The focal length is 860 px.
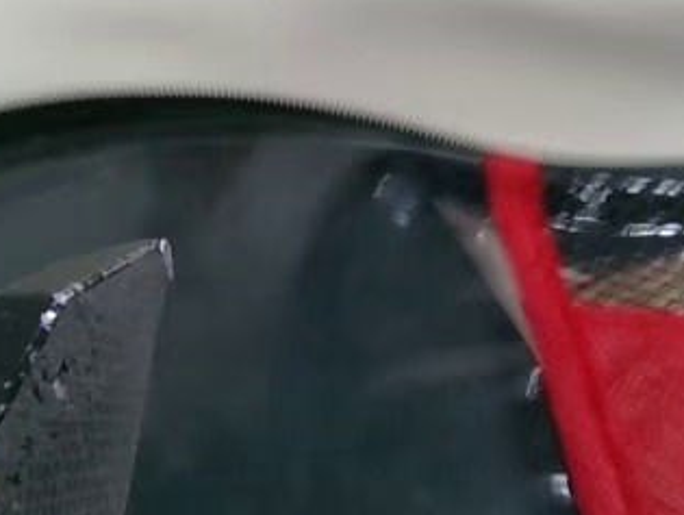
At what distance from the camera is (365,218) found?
0.668 feet

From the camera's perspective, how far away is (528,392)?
167 mm

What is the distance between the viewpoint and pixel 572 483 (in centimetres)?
15.4

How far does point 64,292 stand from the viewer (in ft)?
0.253

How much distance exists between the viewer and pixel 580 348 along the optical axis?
0.175 meters

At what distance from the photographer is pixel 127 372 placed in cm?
8.9

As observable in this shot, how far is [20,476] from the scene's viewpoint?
0.218 ft

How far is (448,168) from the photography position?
218 millimetres

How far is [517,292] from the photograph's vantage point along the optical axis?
18.8 centimetres
